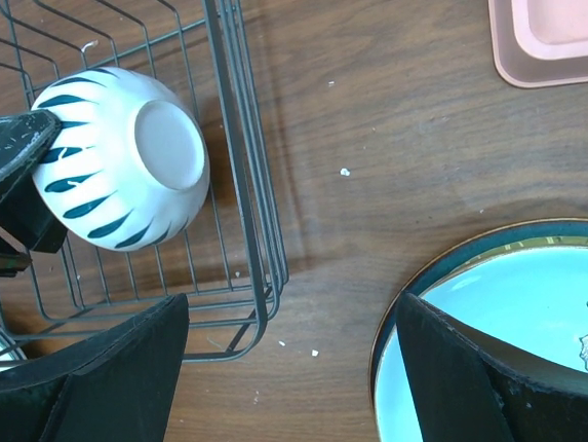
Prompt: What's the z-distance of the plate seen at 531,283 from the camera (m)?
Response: 0.218 m

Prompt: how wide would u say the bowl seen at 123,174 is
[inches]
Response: 3.5 in

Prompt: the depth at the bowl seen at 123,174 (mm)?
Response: 209 mm

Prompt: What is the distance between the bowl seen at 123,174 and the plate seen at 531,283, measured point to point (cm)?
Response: 22.5 cm

